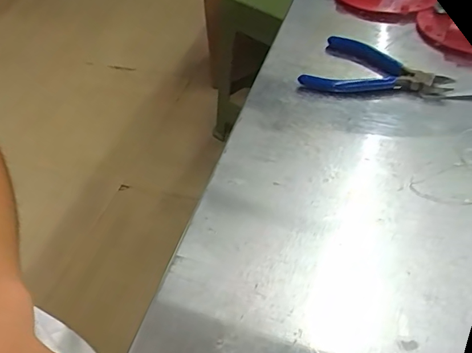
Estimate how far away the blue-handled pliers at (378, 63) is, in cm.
41.5
